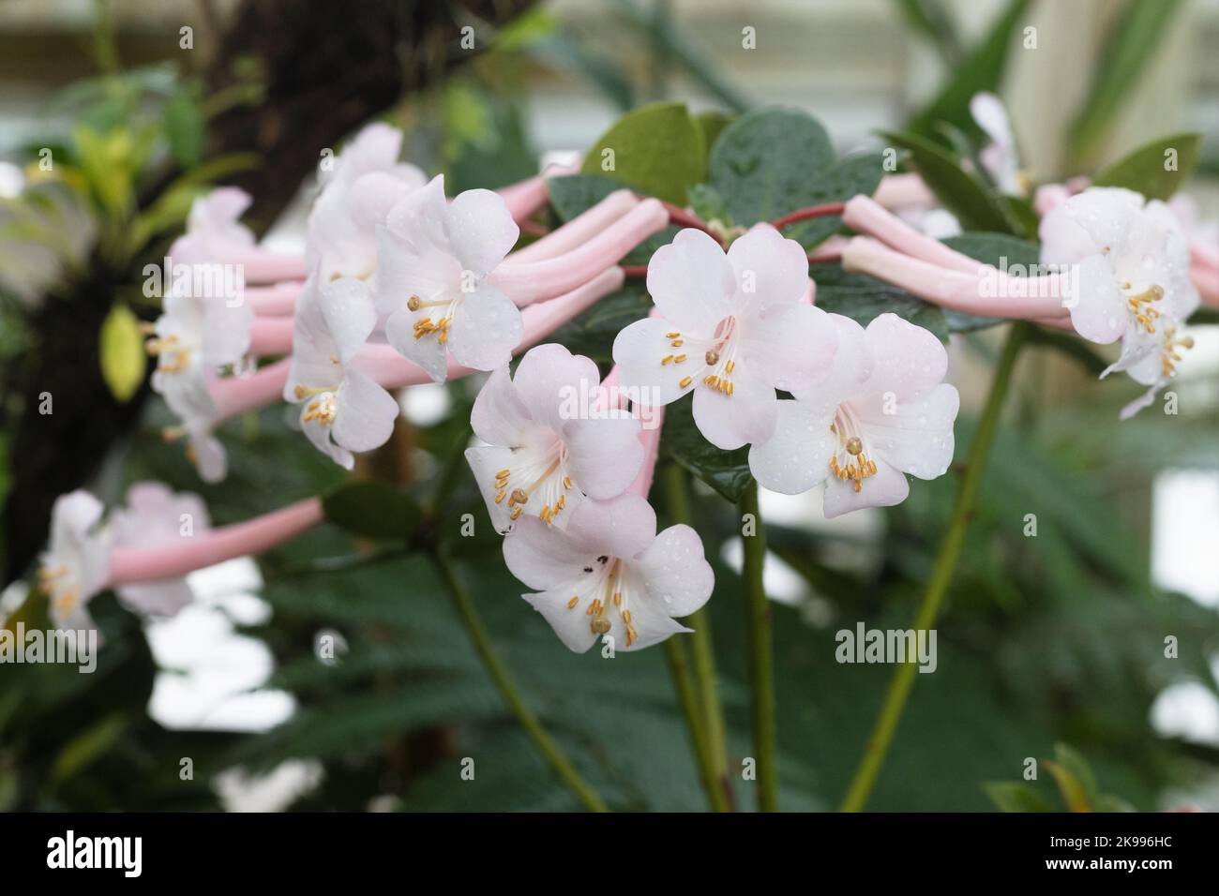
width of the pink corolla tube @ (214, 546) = 0.8 cm.
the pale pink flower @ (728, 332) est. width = 4.3 cm.
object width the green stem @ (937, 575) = 0.5 cm.
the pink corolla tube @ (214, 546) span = 5.7 cm.
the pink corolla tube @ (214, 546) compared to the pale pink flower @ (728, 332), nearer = The pale pink flower.
